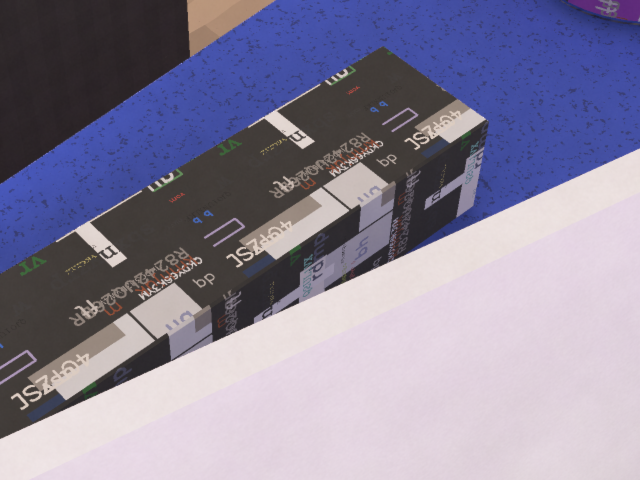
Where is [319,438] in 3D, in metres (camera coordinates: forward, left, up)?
(0.176, 0.000, -0.028)

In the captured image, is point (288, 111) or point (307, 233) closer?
point (307, 233)

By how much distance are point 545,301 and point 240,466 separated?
0.051m

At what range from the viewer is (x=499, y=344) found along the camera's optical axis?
7.36 inches

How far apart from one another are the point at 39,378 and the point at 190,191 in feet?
0.236

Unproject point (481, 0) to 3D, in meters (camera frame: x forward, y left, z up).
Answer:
(0.476, -0.061, 0.090)

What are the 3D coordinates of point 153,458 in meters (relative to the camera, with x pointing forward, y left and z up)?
(0.156, 0.021, -0.027)

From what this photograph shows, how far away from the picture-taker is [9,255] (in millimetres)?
386

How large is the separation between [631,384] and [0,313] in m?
0.167

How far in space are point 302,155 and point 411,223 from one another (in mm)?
42

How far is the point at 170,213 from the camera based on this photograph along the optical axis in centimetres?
34.8

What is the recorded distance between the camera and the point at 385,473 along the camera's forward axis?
19.7 cm

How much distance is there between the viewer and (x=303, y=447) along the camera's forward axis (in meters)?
0.176

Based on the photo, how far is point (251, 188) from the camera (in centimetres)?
35.5

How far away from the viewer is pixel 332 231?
0.349m

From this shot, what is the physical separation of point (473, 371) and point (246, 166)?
0.597 feet

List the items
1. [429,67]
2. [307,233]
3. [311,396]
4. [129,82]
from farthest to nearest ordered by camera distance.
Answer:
[129,82] → [429,67] → [307,233] → [311,396]

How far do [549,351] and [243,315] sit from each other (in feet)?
0.506

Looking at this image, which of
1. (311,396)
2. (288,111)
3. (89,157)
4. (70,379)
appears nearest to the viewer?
(311,396)

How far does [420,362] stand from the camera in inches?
6.98

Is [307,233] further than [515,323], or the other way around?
[307,233]

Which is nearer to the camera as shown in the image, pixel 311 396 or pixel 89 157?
pixel 311 396

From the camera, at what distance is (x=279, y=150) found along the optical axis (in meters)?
0.365
